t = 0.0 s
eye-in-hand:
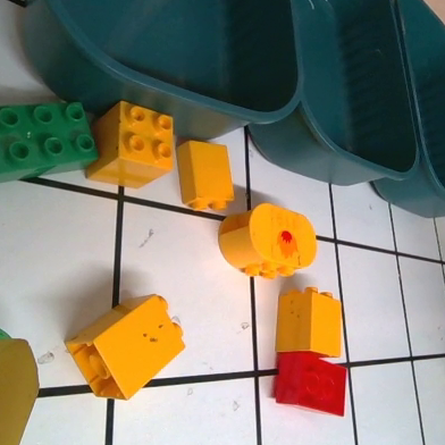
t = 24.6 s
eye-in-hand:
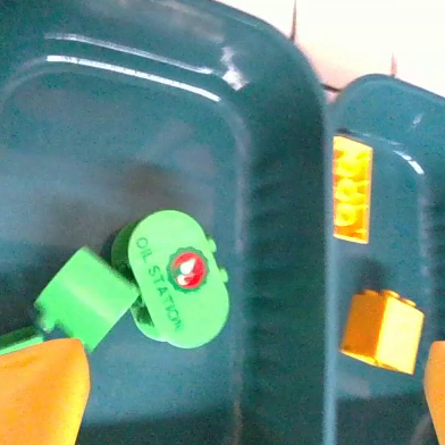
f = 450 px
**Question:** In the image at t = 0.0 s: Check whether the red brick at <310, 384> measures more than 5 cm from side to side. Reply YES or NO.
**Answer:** NO.

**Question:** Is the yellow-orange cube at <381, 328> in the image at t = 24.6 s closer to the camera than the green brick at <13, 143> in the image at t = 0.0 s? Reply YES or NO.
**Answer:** NO.

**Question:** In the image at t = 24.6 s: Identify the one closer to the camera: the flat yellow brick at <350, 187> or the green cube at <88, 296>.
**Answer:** green cube

